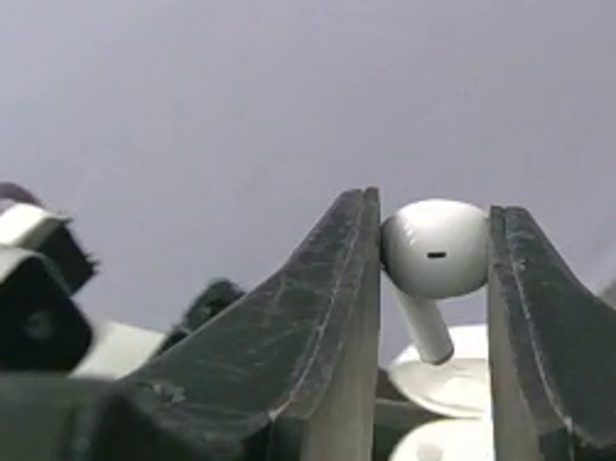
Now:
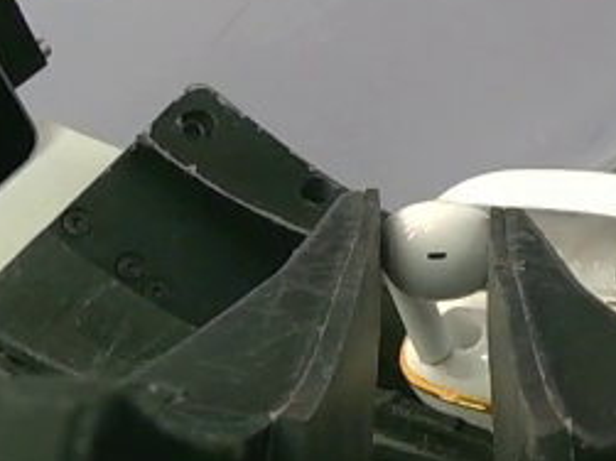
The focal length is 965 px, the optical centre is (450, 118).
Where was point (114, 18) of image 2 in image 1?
[145, 195]
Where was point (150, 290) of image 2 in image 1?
hidden
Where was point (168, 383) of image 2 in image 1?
on the gripper
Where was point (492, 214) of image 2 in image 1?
on the gripper
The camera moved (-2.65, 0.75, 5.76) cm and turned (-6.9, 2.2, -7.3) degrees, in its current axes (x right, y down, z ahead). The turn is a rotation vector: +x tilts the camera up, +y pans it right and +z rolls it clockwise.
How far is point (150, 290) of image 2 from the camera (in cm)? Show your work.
In image 1: hidden, so can't triangulate
Estimated depth ~ 20.2 cm
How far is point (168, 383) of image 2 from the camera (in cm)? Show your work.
In image 1: it moves with the camera, so can't triangulate
Estimated depth ~ 7.8 cm
